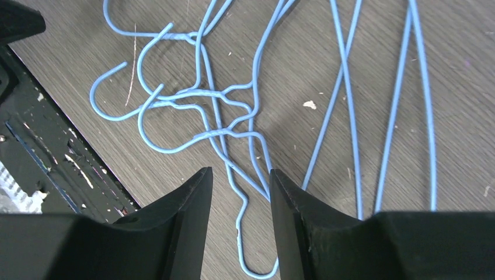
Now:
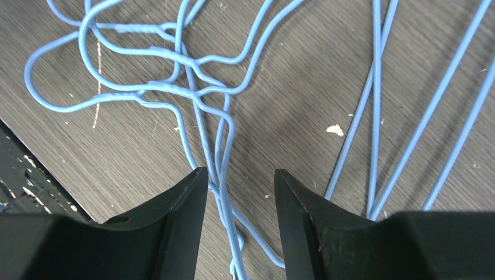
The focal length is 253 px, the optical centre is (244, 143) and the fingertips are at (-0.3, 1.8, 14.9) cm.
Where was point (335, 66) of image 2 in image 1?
[309, 57]
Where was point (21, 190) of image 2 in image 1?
[63, 157]
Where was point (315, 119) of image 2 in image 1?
[295, 97]
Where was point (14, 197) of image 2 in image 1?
[57, 163]
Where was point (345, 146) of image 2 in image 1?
[323, 123]
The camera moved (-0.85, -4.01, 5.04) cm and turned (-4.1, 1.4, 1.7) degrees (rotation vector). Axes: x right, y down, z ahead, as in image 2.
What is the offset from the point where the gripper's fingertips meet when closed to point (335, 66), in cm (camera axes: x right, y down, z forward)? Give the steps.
Same point in image 1: (309, 57)
Lens distortion: small
Corrected for the turn = (309, 57) rotated by (4.1, -1.4, -1.7) degrees = (301, 35)
Parallax in x = 301 - 335 = -34 px
Pixels from centre = 301 - 244 = 57 px
Depth = (focal length * move right - pixels from centre * move ahead) / parallax = (253 * (-0.85) - 57 * 5.04) / (-34) = (-215.05 - 287.28) / (-34) = -502.33 / (-34) = 14.8 cm
Right of the camera = (x - centre x) * depth / focal length = (335 - 244) * 14.8 / 253 = 5.3 cm
Down from the camera = (y - centre y) * depth / focal length = (66 - 143) * 14.8 / 253 = -4.5 cm
From the fingertips = (right, down, depth) - fingertips = (5.3, -4.5, 14.8) - (-0.3, 1.8, 14.9) = (5.6, -6.3, -0.1) cm
Is that point where the fingertips would close? no
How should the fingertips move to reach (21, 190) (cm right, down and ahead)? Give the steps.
Same point in image 1: (63, 157)
Lens distortion: small
Corrected for the turn = (63, 157) rotated by (4.1, -1.4, -1.7) degrees = (54, 145)
Parallax in y = 145 - 190 = -45 px
Pixels from centre = 145 - 143 = 2 px
Depth = (focal length * move down - pixels from centre * move ahead) / parallax = (253 * (-4.01) - 2 * 5.04) / (-45) = (-1014.53 - 10.08) / (-45) = -1024.61 / (-45) = 22.8 cm
Right of the camera ≈ -20.4 cm
Down from the camera ≈ 4.3 cm
From the fingertips = (right, down, depth) - fingertips = (-20.4, 4.3, 22.8) - (-0.3, 1.8, 14.9) = (-20.1, 2.5, 7.9) cm
Is that point where the fingertips would close? no
